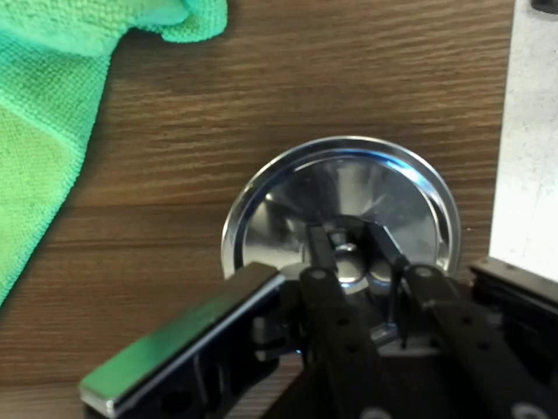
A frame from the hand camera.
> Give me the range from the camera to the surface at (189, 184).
0.205 m.
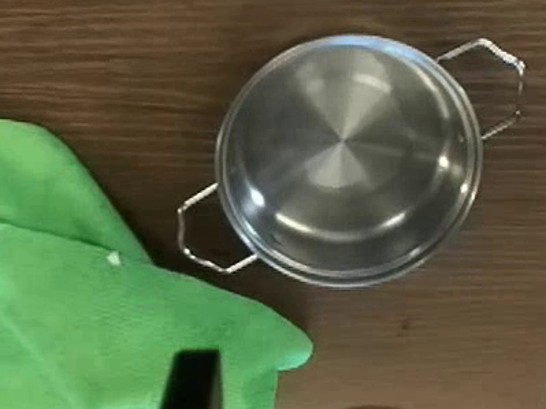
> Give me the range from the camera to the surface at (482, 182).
0.414 m.
